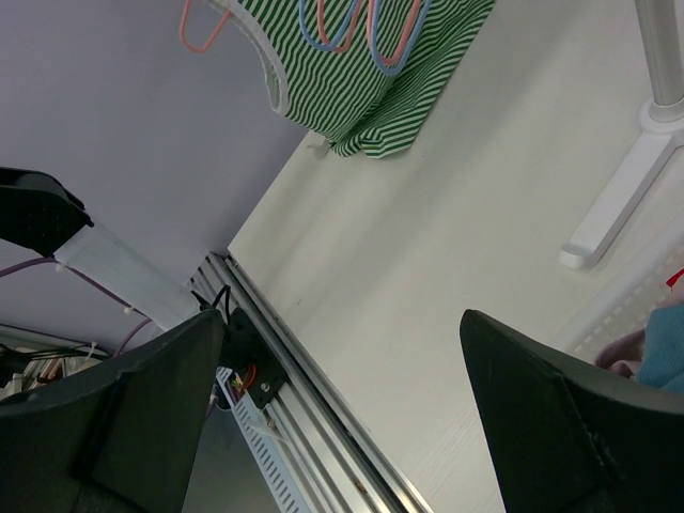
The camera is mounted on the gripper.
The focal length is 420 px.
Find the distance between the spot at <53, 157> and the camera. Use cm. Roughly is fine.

About 68 centimetres.

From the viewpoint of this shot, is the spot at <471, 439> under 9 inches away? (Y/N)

N.

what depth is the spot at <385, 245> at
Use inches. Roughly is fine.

About 24 inches.

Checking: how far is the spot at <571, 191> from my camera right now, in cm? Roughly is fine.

About 47 centimetres.

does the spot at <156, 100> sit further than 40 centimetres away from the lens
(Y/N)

Y.

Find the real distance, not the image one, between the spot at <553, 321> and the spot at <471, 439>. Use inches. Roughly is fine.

About 6 inches.

